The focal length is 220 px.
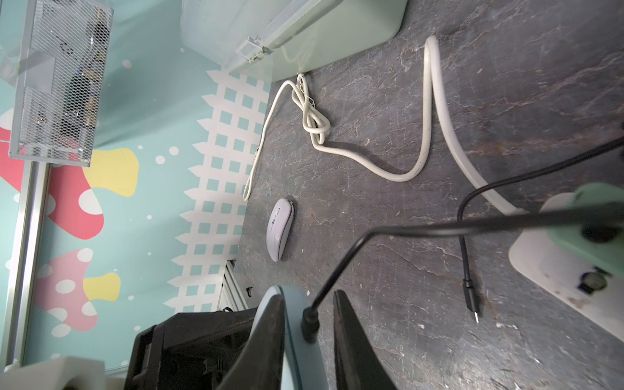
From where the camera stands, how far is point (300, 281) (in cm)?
35.3

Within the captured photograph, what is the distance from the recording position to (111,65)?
47.3 cm

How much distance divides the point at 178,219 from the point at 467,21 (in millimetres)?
668

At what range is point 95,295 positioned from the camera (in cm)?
52.6

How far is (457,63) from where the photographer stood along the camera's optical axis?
201 millimetres

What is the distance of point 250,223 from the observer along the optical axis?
1.870ft

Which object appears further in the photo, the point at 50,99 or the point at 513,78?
the point at 50,99

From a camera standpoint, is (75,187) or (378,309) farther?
(75,187)

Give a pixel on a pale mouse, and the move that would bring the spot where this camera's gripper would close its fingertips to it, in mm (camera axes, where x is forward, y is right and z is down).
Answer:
(279,230), offset (297, -49, 19)

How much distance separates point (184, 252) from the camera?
61.4 cm

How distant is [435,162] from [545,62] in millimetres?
91

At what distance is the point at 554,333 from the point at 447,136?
134 mm

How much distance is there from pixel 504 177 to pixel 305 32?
25.1 centimetres

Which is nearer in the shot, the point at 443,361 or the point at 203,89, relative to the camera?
the point at 443,361

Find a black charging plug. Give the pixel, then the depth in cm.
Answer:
(310, 323), 9.5 cm

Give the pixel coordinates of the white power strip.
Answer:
[567,266]

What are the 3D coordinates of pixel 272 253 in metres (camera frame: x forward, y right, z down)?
(0.412, -0.064, 0.114)

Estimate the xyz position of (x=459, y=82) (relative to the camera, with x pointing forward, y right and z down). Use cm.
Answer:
(19.7, 13.8, -9.0)

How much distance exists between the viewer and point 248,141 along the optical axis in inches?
25.72

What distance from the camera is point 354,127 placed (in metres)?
0.300
